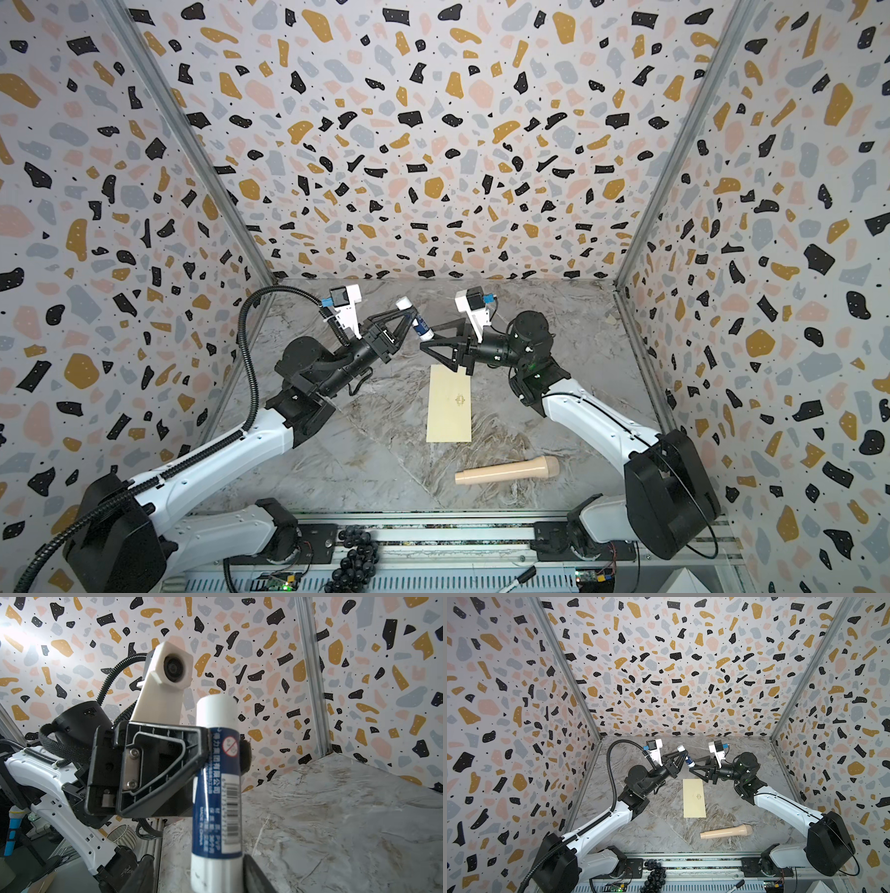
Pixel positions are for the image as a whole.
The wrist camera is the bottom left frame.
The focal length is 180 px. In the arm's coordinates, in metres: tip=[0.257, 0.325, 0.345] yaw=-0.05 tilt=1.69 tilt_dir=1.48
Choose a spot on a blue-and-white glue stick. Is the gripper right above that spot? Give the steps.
Blue-and-white glue stick: at (218, 796)
Going straight down, the gripper lands at: (195, 865)
Error right in the image ≈ 0.022 m
Error up in the image ≈ 0.002 m
Image right, in the arm's axes = (cos(yaw), sin(yaw)) = (cos(-0.05), sin(-0.05)) = (0.999, -0.050)
Image up, in the arm's axes = (-sin(yaw), cos(yaw)) = (0.050, 0.999)
Move = error right × image right + error up × image up = 0.022 × (0.999, -0.050) + 0.002 × (0.050, 0.999) = (0.022, 0.001) m
New position = tip + move = (0.257, 0.325) + (0.022, 0.001) = (0.279, 0.326) m
Distance to move = √(0.022² + 0.001²) = 0.022 m
Lined up (within 0.02 m)? 0.022 ≥ 0.02, so no
